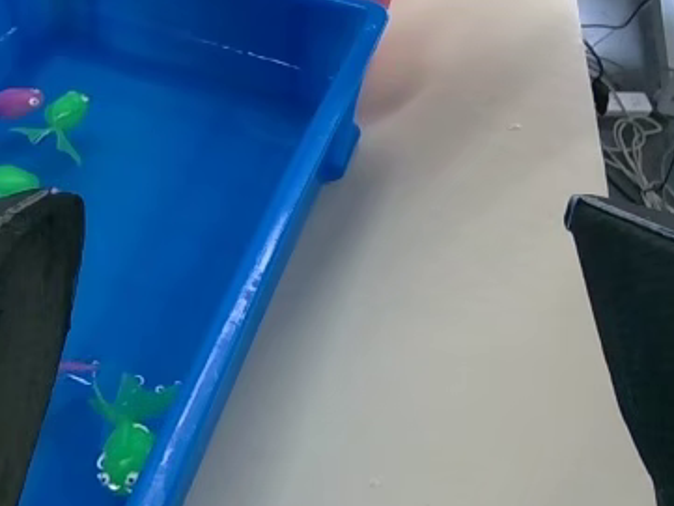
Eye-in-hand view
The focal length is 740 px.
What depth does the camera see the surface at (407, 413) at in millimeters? About 297 mm.
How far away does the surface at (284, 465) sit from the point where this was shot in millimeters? 274 mm, roughly.
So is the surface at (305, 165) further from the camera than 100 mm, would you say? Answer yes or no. Yes
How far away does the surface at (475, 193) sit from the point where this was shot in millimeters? Estimated at 381 mm.
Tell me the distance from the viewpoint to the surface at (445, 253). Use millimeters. 352 mm.
